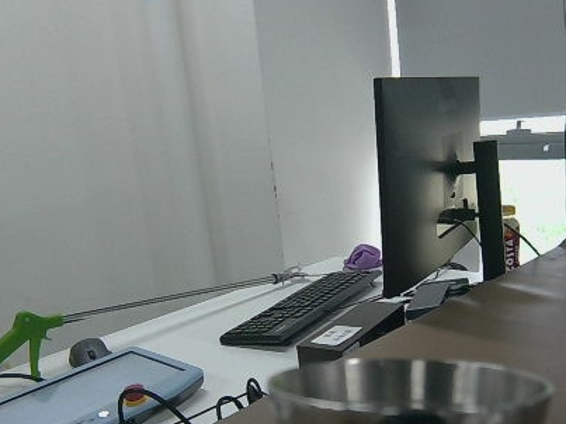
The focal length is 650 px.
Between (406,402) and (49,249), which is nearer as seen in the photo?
(406,402)

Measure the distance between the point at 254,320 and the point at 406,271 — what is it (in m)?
0.40

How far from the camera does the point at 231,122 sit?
2.52 meters

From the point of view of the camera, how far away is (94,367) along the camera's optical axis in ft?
3.61

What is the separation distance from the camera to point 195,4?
2.52 metres

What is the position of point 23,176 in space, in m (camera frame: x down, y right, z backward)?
(-0.127, -0.949, -2.513)

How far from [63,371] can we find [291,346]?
40.4cm

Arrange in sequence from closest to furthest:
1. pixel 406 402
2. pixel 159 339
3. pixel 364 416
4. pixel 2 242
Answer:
pixel 364 416, pixel 406 402, pixel 159 339, pixel 2 242

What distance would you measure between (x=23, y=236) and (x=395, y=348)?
2016mm

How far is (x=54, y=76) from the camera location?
2.59m

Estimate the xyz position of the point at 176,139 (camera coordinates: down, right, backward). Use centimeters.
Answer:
(-28.4, -41.9, -267.0)

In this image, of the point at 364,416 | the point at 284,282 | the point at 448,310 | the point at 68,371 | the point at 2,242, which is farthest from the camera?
the point at 2,242

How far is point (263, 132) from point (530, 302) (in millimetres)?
1605

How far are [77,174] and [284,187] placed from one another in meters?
0.82

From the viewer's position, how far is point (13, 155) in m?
2.49

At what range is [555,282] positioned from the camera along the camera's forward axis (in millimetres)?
1023

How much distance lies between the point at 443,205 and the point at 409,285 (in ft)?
0.62

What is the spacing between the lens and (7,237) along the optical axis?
2481 mm

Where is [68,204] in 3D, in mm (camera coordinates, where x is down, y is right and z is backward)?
(-26, -827, -2625)

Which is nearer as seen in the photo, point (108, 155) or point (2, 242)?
point (2, 242)

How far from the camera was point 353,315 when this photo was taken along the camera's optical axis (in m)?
1.10

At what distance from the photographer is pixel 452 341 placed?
0.83m

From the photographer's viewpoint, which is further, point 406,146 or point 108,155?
point 108,155
